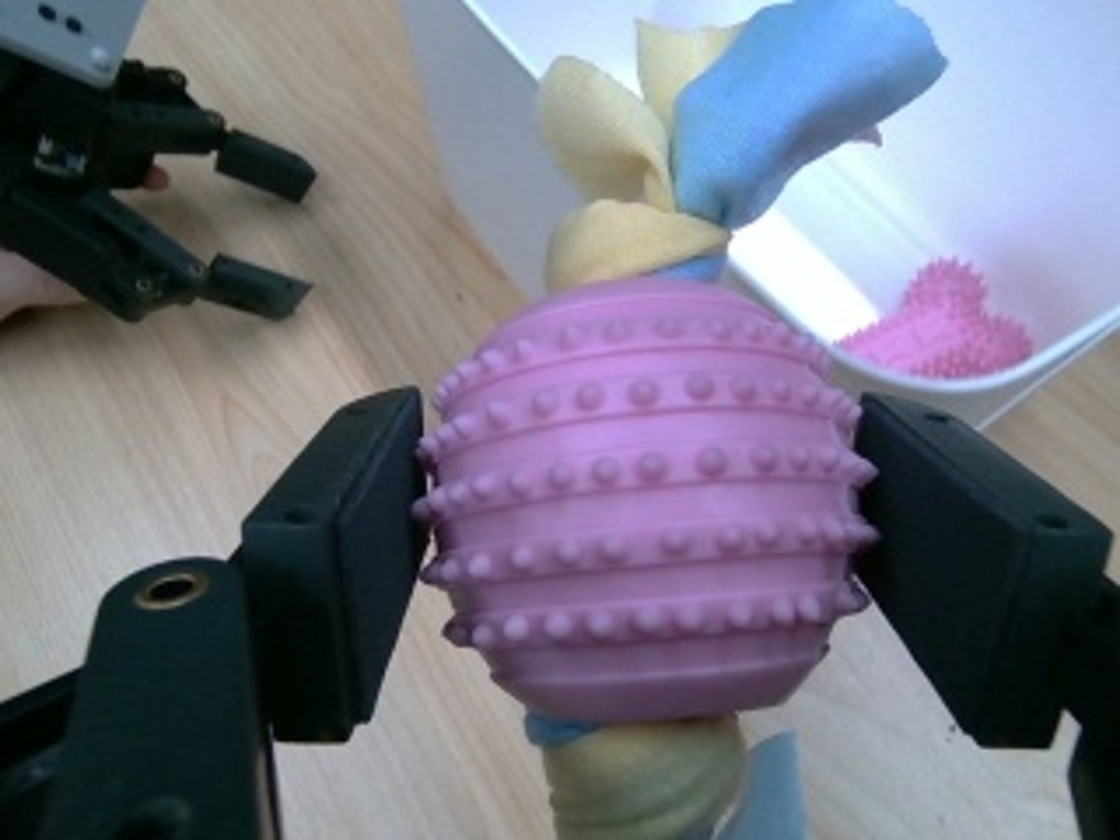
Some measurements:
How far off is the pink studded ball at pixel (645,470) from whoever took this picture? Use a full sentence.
From where the picture was taken, the pink studded ball at pixel (645,470) is about 7.6 cm away.
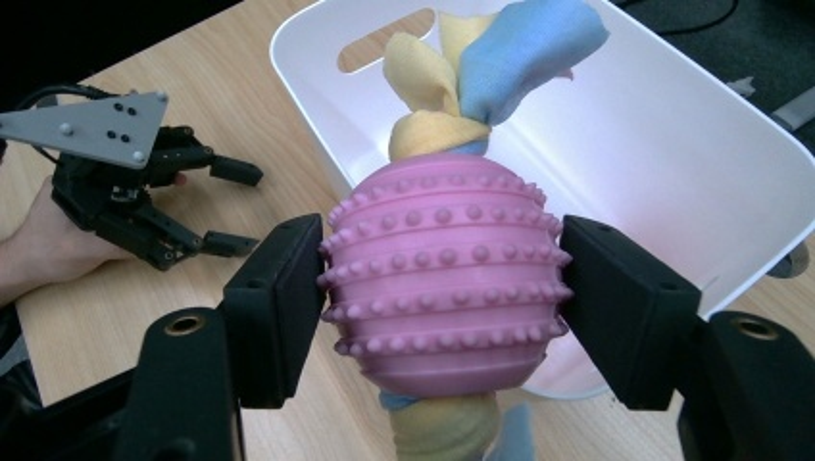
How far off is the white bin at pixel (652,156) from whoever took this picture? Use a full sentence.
From where the picture was taken, the white bin at pixel (652,156) is about 26.0 cm away.
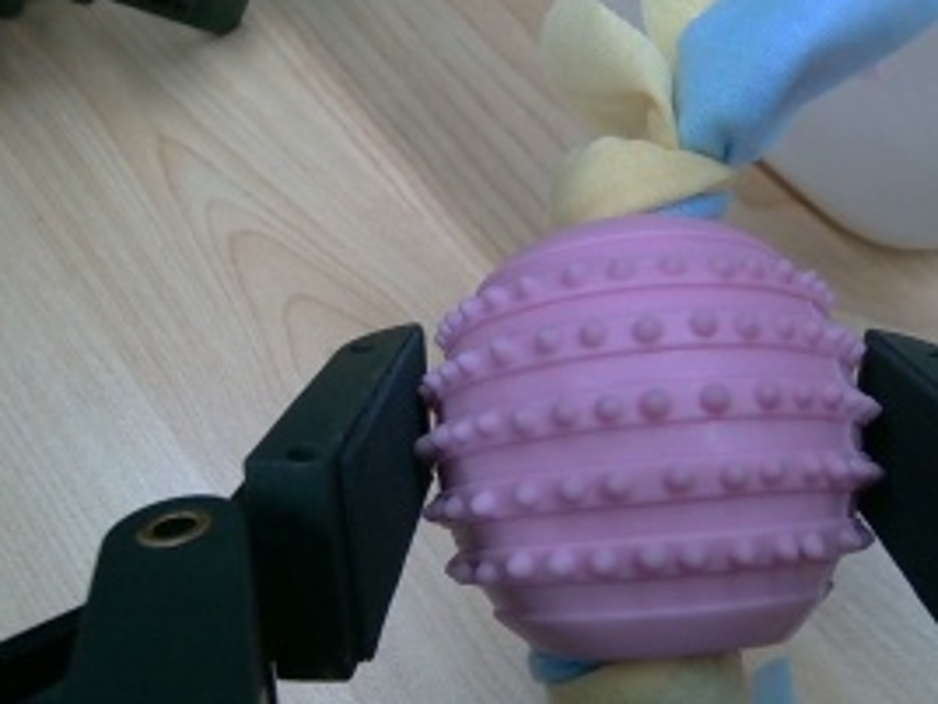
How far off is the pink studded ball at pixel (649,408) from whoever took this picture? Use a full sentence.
From where the picture was taken, the pink studded ball at pixel (649,408) is about 7.6 cm away.
